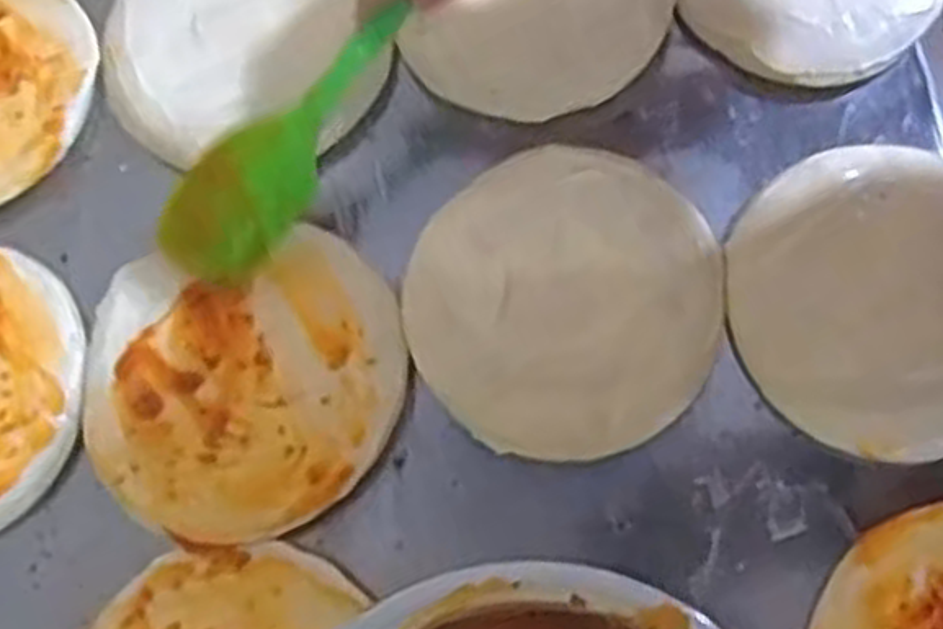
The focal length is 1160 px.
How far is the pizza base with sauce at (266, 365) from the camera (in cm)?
54.9
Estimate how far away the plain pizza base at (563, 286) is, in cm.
55.0
